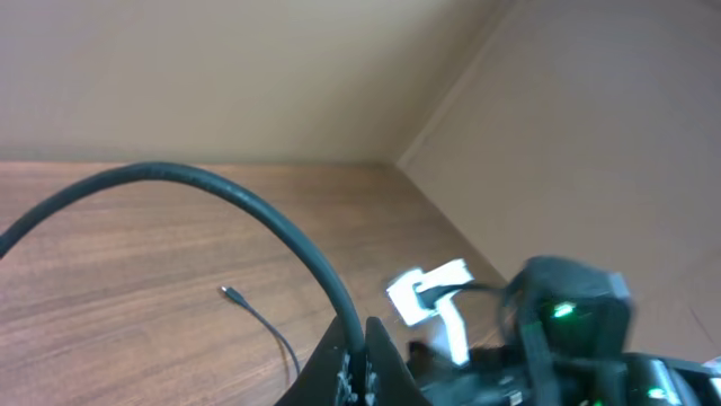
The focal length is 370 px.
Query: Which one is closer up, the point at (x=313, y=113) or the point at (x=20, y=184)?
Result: the point at (x=20, y=184)
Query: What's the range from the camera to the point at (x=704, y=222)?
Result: around 67.3 cm
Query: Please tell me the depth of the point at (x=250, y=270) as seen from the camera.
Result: around 52.7 cm
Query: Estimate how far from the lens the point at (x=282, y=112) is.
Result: around 69.4 cm
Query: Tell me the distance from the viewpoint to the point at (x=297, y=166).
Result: around 80.3 cm
